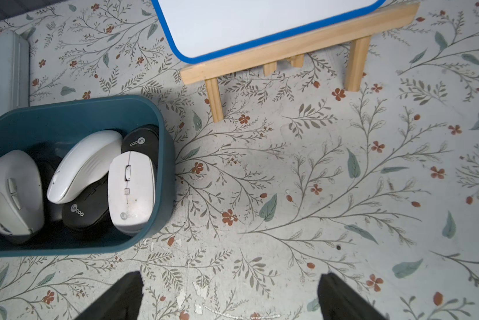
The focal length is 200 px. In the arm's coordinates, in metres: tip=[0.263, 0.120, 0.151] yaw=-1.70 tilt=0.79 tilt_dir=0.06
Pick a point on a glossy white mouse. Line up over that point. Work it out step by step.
Glossy white mouse: at (11, 192)
Where the gripper would land: (254, 257)
Error right in the image ≈ -0.261 m
Error up in the image ≈ 0.061 m
Image right, in the arm's axes = (cos(yaw), sin(yaw)) = (cos(-1.70), sin(-1.70)) = (-0.129, -0.992)
Image up, in the arm's axes = (-sin(yaw), cos(yaw)) = (0.992, -0.129)
Move = error right × image right + error up × image up = -0.261 × (-0.129, -0.992) + 0.061 × (0.992, -0.129) = (0.094, 0.251) m
Goal = tip + move = (0.263, 0.120) + (0.094, 0.251) = (0.357, 0.371) m
Distance to move = √(0.094² + 0.251²) = 0.268 m
Lined up before the move (within 0.02 m)? 0.268 ≥ 0.02, so no
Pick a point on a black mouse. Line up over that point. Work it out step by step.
Black mouse: at (86, 217)
Where the gripper would land: (254, 257)
Error right in the image ≈ -0.193 m
Error up in the image ≈ 0.039 m
Image right, in the arm's axes = (cos(yaw), sin(yaw)) = (cos(-1.70), sin(-1.70)) = (-0.129, -0.992)
Image up, in the arm's axes = (-sin(yaw), cos(yaw)) = (0.992, -0.129)
Move = error right × image right + error up × image up = -0.193 × (-0.129, -0.992) + 0.039 × (0.992, -0.129) = (0.064, 0.186) m
Goal = tip + move = (0.263, 0.120) + (0.064, 0.186) = (0.327, 0.306) m
Distance to move = √(0.064² + 0.186²) = 0.197 m
Lined up before the move (within 0.02 m)? 0.197 ≥ 0.02, so no
